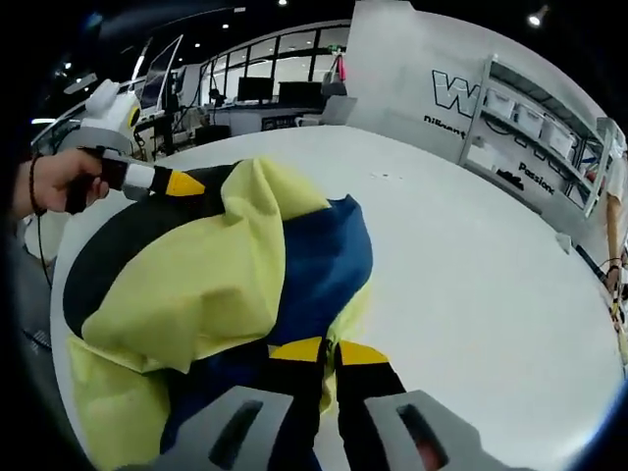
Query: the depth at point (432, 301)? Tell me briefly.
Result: It's roughly 6.4 inches from the lens.
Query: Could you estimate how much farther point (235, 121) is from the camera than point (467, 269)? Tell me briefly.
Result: About 63.9 inches.
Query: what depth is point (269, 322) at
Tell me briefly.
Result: Looks like 4.6 inches.
